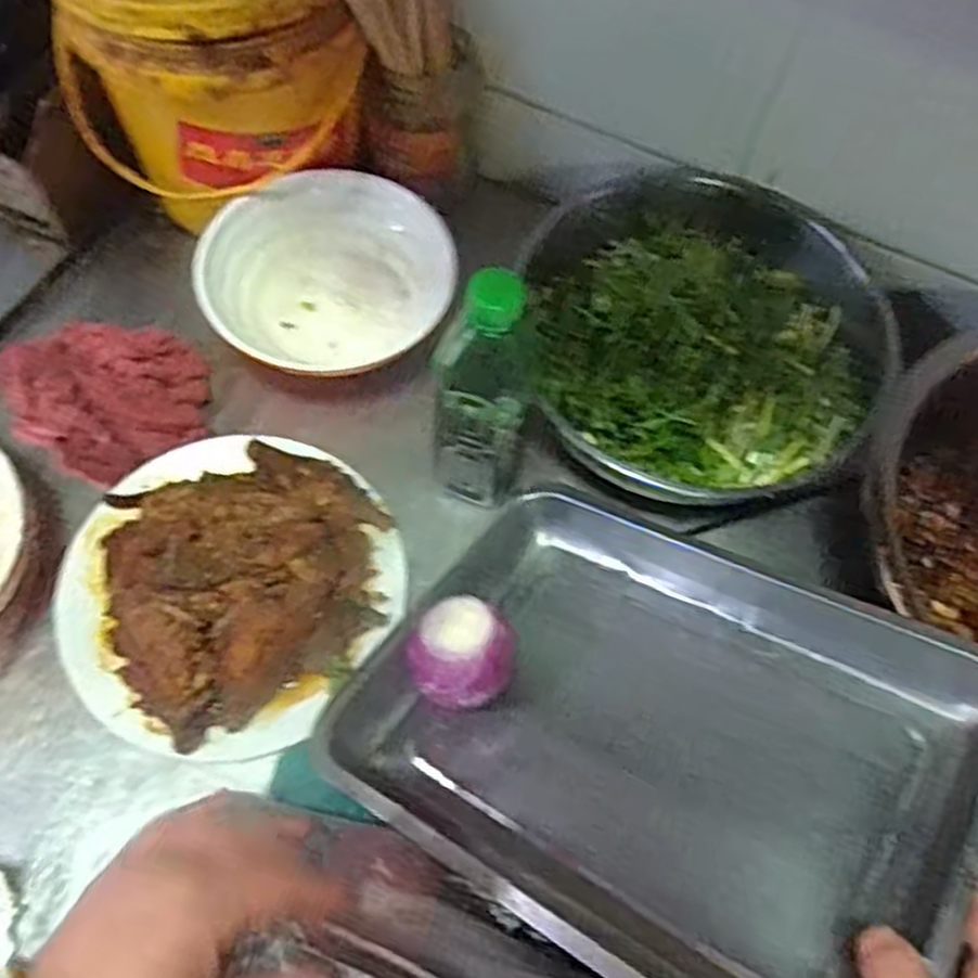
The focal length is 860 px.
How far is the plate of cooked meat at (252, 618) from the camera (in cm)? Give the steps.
Opposite edges: (53, 598), (407, 598)
Actual span ≈ 23.2 cm
Span in the image = 407 − 53 = 354 px
Depth = focal length × actual span / span in the image = 860 × 23.2 / 354 = 56.4 cm
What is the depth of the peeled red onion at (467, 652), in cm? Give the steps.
Opposite edges: (460, 595), (460, 709)
Actual span ≈ 7.0 cm
Span in the image = 709 − 595 = 114 px
Depth = focal length × actual span / span in the image = 860 × 7.0 / 114 = 52.8 cm
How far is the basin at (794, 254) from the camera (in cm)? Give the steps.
Opposite edges: (517, 270), (869, 273)
Actual span ≈ 26.5 cm
Span in the image = √((869 − 517)² + (273 − 270)²) = 352 px
Depth = focal length × actual span / span in the image = 860 × 26.5 / 352 = 64.7 cm
